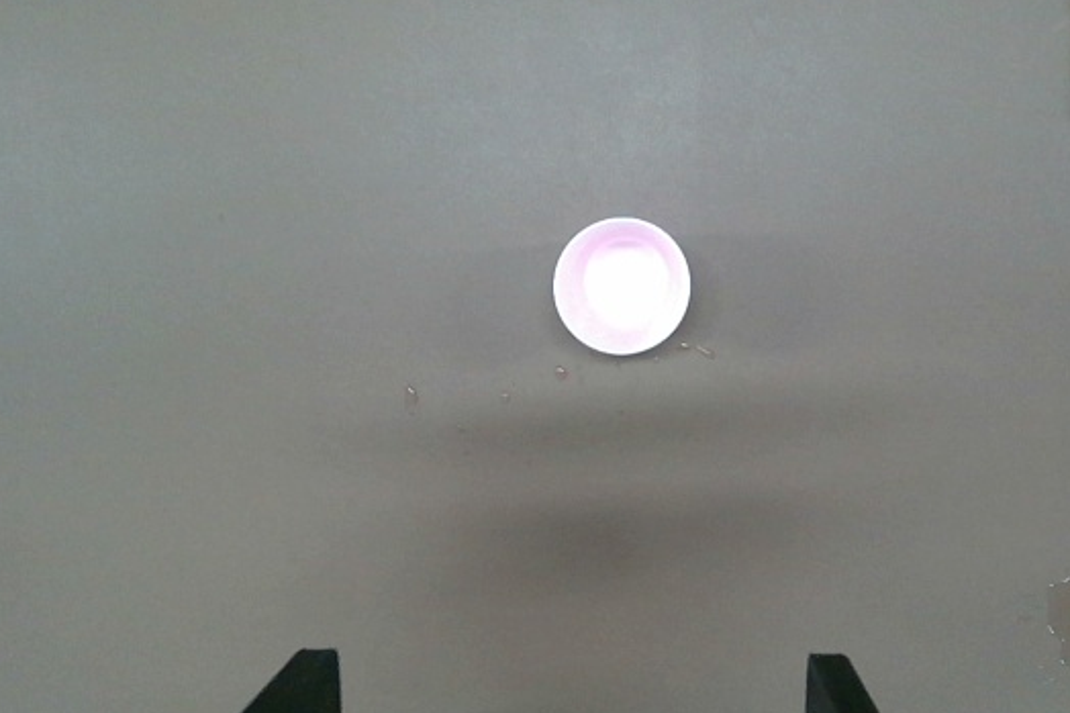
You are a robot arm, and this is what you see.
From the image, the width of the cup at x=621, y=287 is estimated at 8.5 cm.
